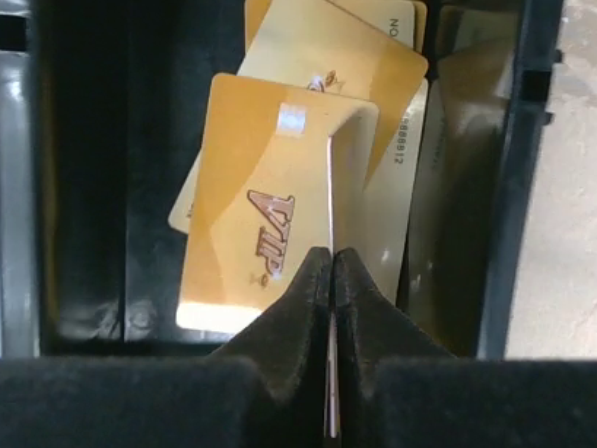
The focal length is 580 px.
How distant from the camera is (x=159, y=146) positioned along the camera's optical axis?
19.2 cm

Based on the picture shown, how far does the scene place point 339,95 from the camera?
0.594 feet

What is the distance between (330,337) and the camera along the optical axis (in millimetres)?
93

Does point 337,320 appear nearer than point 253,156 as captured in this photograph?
Yes

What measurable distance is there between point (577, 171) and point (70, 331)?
18.2 centimetres

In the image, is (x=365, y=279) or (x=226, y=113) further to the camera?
(x=226, y=113)

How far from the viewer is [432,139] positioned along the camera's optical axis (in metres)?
0.179

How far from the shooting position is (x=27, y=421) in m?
0.034

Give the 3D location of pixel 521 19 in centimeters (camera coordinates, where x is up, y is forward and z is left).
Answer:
(4.5, 12.1, -4.9)

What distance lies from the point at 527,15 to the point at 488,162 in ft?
0.116

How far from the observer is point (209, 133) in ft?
0.590

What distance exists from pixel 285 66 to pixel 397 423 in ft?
0.513

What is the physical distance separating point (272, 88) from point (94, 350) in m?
0.096

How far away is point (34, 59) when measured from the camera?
11.9cm

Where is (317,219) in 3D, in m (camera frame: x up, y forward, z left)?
(0.002, 0.191, -0.006)

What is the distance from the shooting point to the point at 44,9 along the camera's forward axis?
0.118m

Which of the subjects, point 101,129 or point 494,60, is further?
point 101,129

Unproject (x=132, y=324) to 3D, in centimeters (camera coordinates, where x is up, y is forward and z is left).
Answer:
(-3.6, 21.1, 5.9)

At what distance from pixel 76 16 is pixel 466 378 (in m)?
0.132

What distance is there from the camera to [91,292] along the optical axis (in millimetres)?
169

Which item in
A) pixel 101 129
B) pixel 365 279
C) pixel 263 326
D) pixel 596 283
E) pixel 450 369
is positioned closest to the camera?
pixel 450 369

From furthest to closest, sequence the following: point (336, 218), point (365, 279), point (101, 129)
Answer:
point (336, 218), point (101, 129), point (365, 279)

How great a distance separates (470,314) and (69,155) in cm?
10.7
